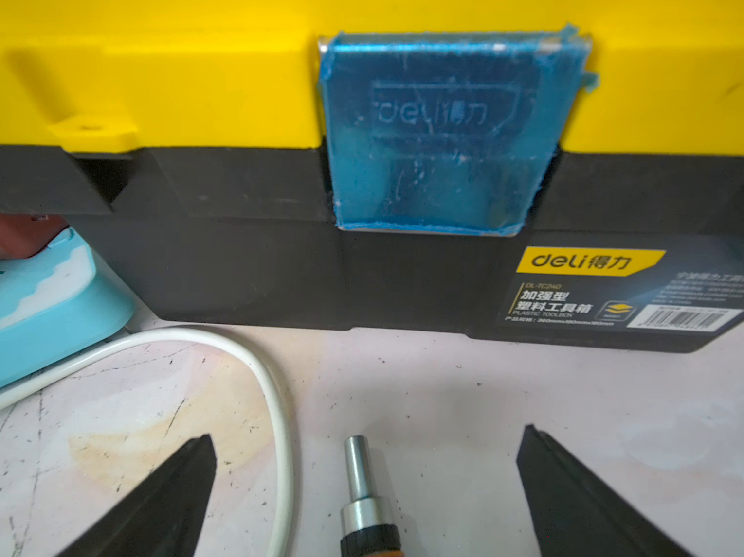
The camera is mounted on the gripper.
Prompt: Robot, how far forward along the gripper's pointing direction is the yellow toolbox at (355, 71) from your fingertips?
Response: 3.1 cm

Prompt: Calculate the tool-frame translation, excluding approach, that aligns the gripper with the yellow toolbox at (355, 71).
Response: 0.3 cm to the left, then 9.2 cm up

